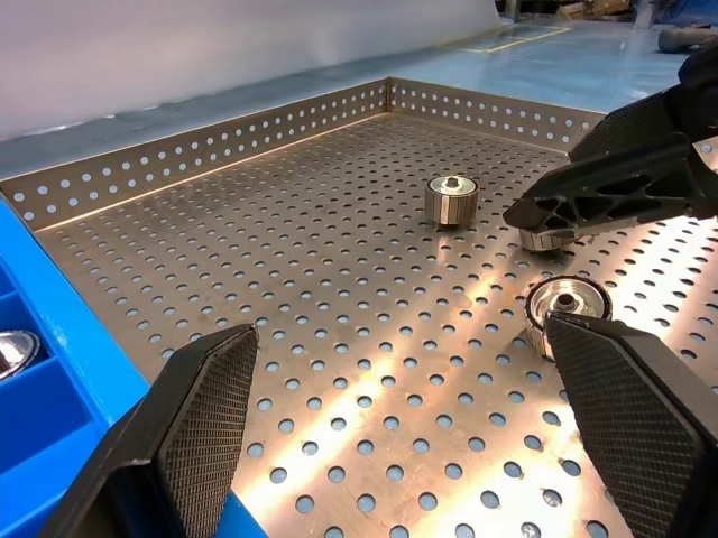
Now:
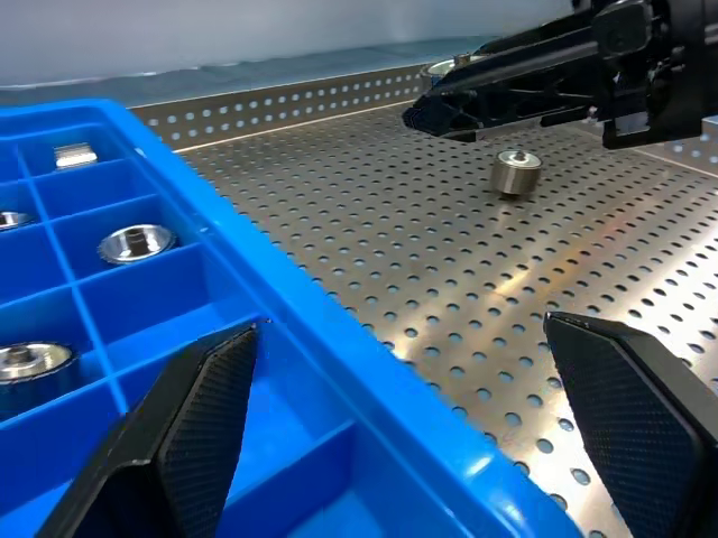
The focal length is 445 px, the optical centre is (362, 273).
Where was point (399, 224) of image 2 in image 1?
[328, 277]
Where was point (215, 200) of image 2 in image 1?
[67, 306]
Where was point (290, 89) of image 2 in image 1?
[203, 132]
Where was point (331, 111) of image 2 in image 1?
[254, 150]
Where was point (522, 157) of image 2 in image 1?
[454, 183]
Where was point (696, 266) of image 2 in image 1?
[649, 284]
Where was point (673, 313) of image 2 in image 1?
hidden
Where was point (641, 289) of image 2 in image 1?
hidden
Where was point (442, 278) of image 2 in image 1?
[374, 341]
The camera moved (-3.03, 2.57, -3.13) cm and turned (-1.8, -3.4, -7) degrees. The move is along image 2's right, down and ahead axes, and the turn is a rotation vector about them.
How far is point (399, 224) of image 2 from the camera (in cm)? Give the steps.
In image 1: (328, 277)
Lens distortion: small
Corrected for the turn = (328, 277) rotated by (1.8, 3.4, 7) degrees = (355, 261)
Shift in x = 355 - 399 = -44 px
Pixels from centre = 355 - 362 = -7 px
Depth = (focal length * move right - pixels from centre * move ahead) / shift = (445 * (-3.03) - (-7) * (-3.13)) / (-44) = (-1348.35 - 21.91) / (-44) = -1370.26 / (-44) = 31.1 cm
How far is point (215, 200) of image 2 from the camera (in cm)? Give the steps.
In image 1: (67, 306)
Lens distortion: small
Corrected for the turn = (67, 306) rotated by (1.8, 3.4, 7) degrees = (103, 258)
Shift in x = 103 - 215 = -112 px
Pixels from centre = 103 - 362 = -259 px
Depth = (focal length * move right - pixels from centre * move ahead) / shift = (445 * (-3.03) - (-259) * (-3.13)) / (-112) = (-1348.35 - 810.67) / (-112) = -2159.02 / (-112) = 19.3 cm
